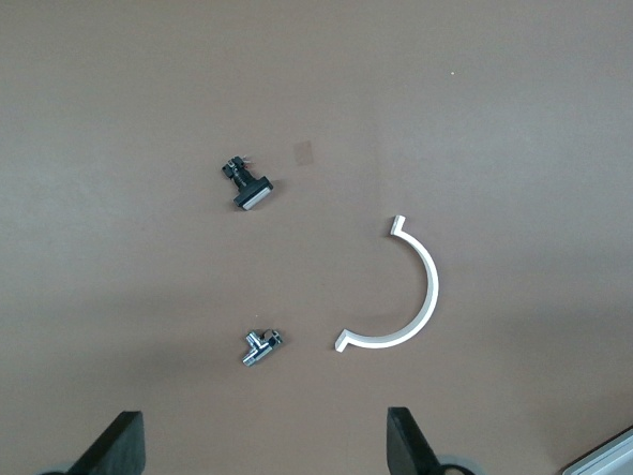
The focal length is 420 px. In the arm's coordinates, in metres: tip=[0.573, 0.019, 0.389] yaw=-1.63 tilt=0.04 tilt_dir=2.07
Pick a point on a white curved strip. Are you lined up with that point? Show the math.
White curved strip: pixel (348, 338)
Spot straight below the gripper: (296, 276)
Error right in the image ~ 0.067 m
Error up in the image ~ -0.082 m
Image right, in the arm's axes = (cos(yaw), sin(yaw)) = (cos(-1.63), sin(-1.63)) = (-0.059, -0.998)
Image up, in the arm's axes = (-sin(yaw), cos(yaw)) = (0.998, -0.059)
Move = error right * image right + error up * image up = 0.067 * (-0.059, -0.998) + (-0.082) * (0.998, -0.059) = (-0.086, -0.062) m
Goal = tip + move = (0.573, 0.019) + (-0.086, -0.062) = (0.487, -0.043) m
Distance to move = sqrt((-0.086)**2 + (-0.062)**2) = 0.106 m
Lined up (within 0.02 m)? 0.106 >= 0.02, so no
